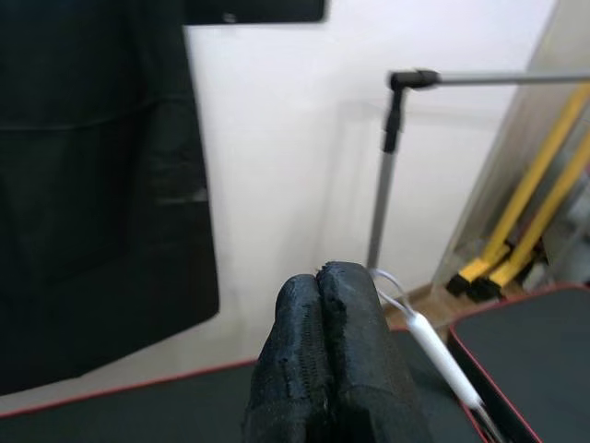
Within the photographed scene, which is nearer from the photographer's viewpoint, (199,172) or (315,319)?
(315,319)

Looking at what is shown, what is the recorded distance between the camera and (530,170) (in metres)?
1.13

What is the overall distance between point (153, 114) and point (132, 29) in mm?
94

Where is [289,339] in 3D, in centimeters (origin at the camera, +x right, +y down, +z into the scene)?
(-0.2, 2.2, 6.9)

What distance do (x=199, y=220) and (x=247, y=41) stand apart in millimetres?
260

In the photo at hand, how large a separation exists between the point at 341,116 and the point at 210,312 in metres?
0.43

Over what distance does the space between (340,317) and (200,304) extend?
0.64 m

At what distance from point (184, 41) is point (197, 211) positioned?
0.23m

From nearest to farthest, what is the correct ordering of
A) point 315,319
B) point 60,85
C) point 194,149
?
point 315,319 < point 60,85 < point 194,149

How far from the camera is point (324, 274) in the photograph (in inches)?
3.51

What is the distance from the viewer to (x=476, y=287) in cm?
124.5

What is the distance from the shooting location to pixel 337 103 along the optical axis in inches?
25.01

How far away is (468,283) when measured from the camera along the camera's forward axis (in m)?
1.24

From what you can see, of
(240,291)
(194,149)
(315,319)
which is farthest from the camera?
(240,291)

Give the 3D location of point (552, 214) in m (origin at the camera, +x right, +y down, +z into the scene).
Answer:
(0.799, -0.011, 1.172)

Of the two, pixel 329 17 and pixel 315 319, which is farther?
pixel 329 17

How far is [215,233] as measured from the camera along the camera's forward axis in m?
0.66

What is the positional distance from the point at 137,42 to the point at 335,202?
482 millimetres

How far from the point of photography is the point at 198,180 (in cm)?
52.6

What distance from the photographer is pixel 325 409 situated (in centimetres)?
6.1

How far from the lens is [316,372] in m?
0.07

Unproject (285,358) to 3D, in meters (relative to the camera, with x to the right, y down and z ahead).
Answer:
(-0.002, 0.025, 0.066)

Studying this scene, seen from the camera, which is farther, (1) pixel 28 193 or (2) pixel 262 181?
(2) pixel 262 181
